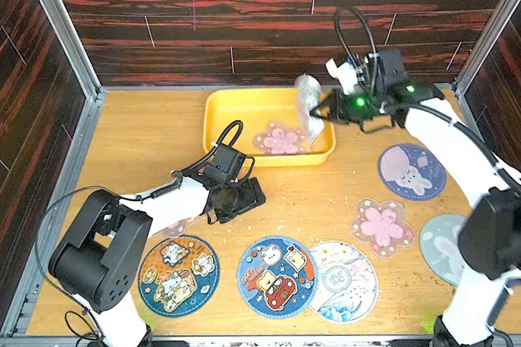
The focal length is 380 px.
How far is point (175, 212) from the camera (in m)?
0.59
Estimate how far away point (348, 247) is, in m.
0.89
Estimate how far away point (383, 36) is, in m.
1.09
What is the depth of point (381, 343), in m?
0.78
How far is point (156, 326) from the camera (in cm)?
80.5
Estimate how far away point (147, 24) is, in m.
1.06
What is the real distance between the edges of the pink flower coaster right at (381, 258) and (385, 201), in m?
0.14
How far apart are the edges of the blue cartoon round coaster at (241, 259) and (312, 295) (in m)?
0.17
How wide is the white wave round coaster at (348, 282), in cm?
13.5
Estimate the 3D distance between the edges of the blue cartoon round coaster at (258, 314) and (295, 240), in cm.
17.8
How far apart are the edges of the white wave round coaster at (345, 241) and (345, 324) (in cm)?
17.5
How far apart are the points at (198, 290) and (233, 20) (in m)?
0.68
